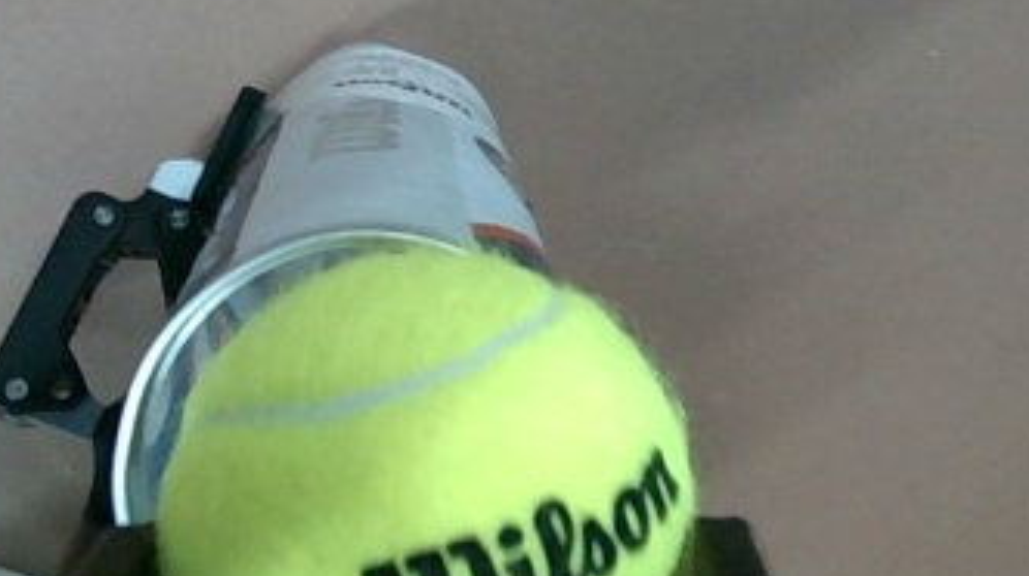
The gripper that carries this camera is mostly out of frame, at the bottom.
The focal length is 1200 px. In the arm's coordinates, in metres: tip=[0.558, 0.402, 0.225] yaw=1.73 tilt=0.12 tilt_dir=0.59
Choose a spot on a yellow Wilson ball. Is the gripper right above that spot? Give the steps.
Yellow Wilson ball: pixel (419, 521)
Going straight down, the gripper lands at: (430, 565)
Error right in the picture ~ -0.001 m
Error up in the picture ~ 0.027 m
Picture right, in the arm's axes = (cos(yaw), sin(yaw)) = (cos(1.73), sin(1.73)) = (-0.159, 0.987)
Picture up, in the arm's axes = (-sin(yaw), cos(yaw)) = (-0.987, -0.159)
Move = error right * picture right + error up * picture up = -0.001 * (-0.159, 0.987) + 0.027 * (-0.987, -0.159) = (-0.026, -0.005) m
Target = tip + move = (0.558, 0.402) + (-0.026, -0.005) = (0.532, 0.397) m
Length of the move = sqrt((-0.026)**2 + (-0.005)**2) = 0.026 m
Lined up (within 0.02 m)? 0.026 >= 0.02, so no
